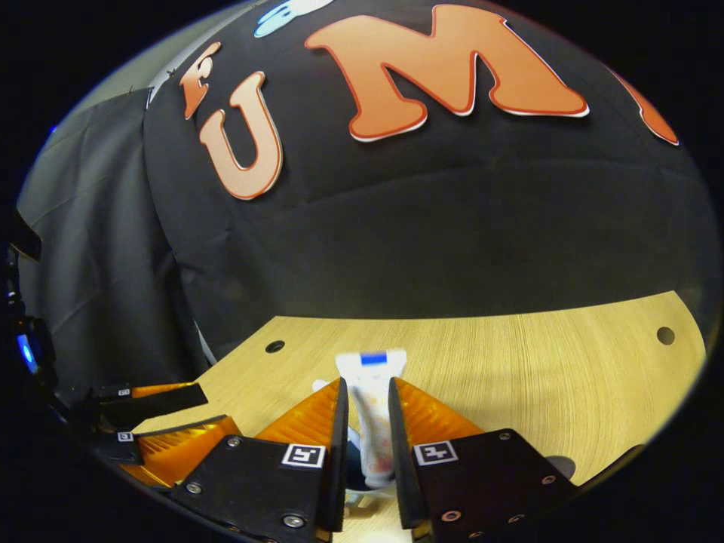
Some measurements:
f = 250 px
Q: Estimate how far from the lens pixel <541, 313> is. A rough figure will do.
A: 38cm
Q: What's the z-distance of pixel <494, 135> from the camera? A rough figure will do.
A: 25cm
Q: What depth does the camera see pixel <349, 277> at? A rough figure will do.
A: 53cm
